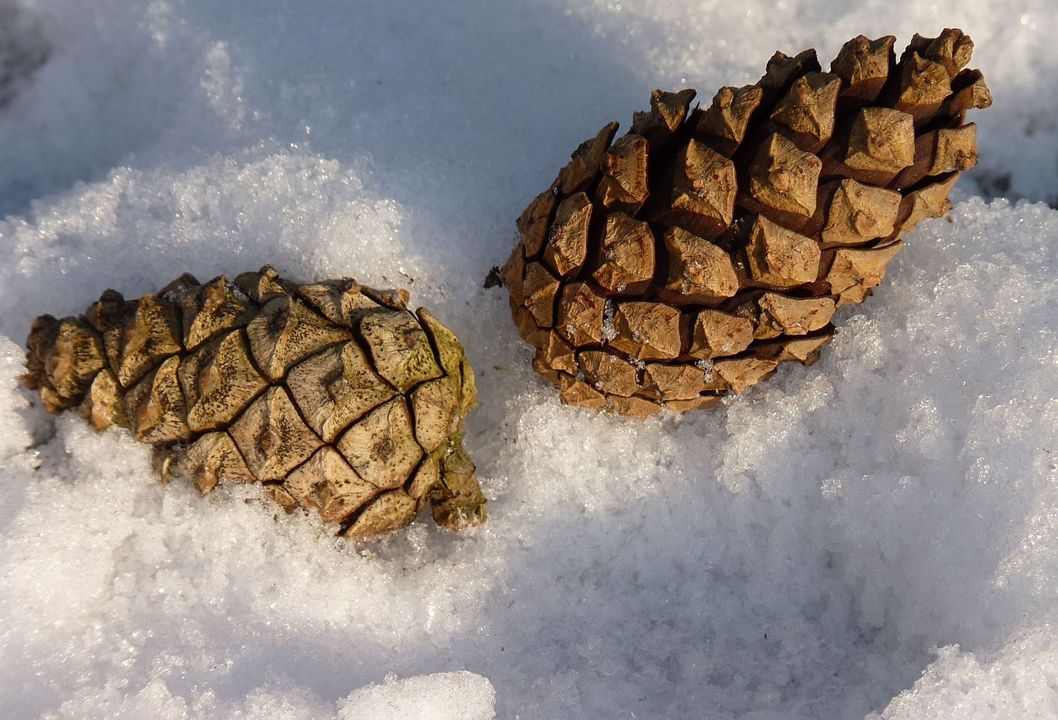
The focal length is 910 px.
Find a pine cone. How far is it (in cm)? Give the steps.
Position in the image: (736, 225)
Edges: (536, 351), (977, 72)
Size in the image = √((977 − 536)² + (351 − 72)²) = 522 px
Real size ≈ 5.2 cm
Depth = focal length × real size / size in the image = 910 × 5.2 / 522 = 9.1 cm
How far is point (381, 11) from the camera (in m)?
0.125
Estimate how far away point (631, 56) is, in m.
0.124
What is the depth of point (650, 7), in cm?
12.5
